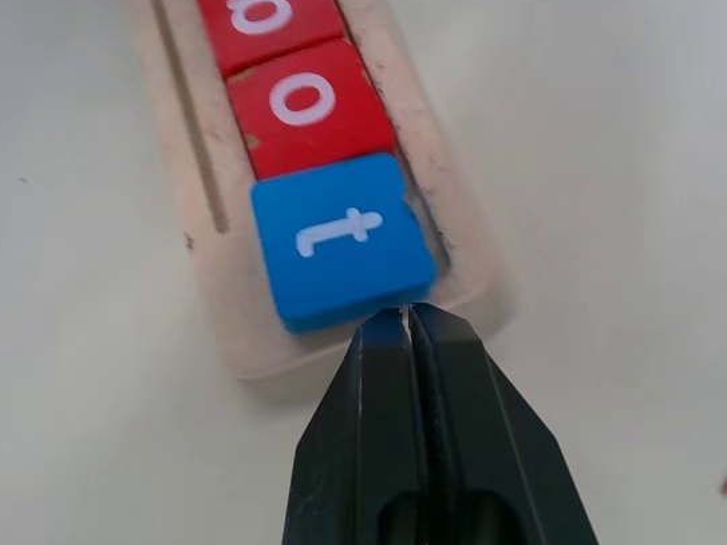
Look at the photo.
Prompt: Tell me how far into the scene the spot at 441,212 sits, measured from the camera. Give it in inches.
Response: approx. 4.6 inches

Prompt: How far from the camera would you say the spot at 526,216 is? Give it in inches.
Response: approx. 4.7 inches

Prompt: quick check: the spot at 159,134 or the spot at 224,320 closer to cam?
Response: the spot at 224,320

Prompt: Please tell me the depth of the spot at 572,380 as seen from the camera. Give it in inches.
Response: approx. 4.3 inches

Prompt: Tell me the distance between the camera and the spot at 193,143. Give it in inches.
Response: approx. 5.0 inches

